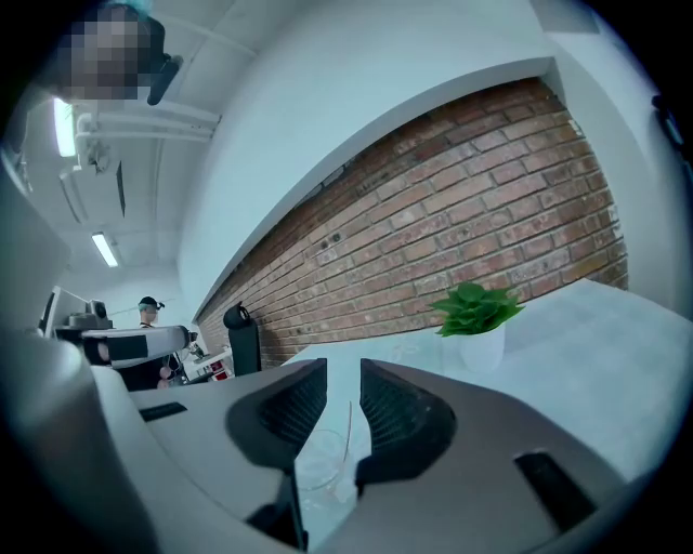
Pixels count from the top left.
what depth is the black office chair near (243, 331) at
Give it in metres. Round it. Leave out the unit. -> 0.99
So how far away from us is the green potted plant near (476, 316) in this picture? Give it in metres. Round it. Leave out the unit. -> 0.21
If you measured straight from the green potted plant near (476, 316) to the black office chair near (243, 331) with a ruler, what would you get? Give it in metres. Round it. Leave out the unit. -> 1.24
